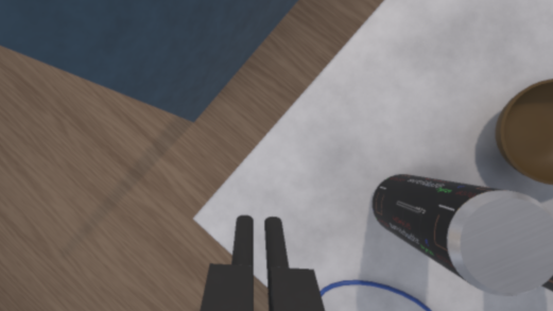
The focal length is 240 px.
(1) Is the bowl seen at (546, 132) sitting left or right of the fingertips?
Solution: Right
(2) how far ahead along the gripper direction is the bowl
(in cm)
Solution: 10.4 cm
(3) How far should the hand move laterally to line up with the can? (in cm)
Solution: Right 13.2 cm
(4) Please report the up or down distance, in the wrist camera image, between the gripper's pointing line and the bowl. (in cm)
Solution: Up 3.8 cm
